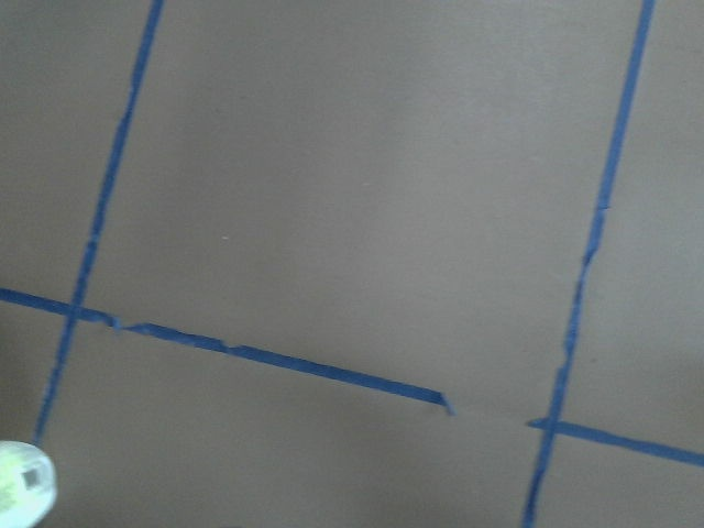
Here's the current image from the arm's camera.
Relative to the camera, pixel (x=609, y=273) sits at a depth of 40.9 centimeters.
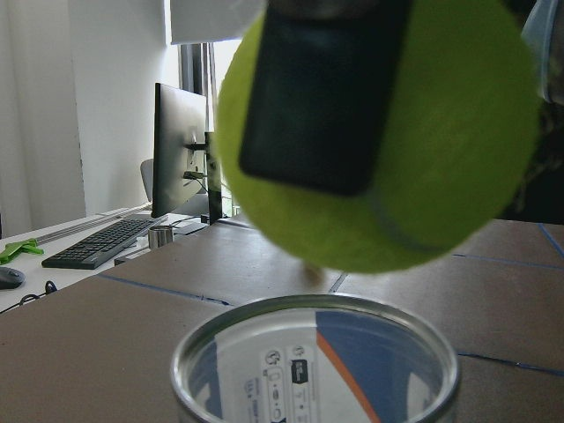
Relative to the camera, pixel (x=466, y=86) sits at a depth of 12.3 centimeters.
